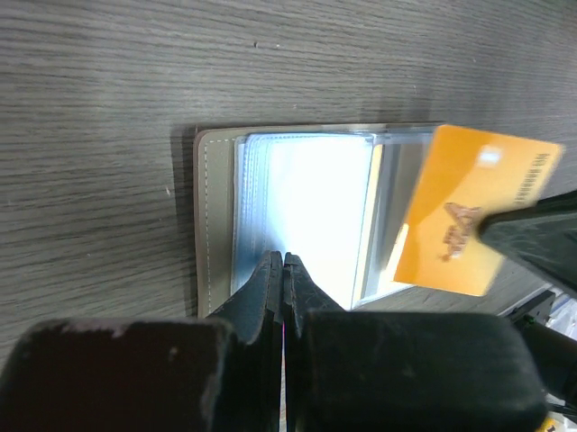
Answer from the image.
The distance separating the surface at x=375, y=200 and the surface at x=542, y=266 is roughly 8.4 cm.
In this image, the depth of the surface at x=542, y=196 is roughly 33.8 cm.
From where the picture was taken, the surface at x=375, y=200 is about 17.4 cm away.
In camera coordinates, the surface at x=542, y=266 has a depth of 16.6 cm.
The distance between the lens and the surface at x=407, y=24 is 16.7 cm.
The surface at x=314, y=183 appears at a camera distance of 15.0 cm.
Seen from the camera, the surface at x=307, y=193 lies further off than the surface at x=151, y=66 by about 4.1 cm.
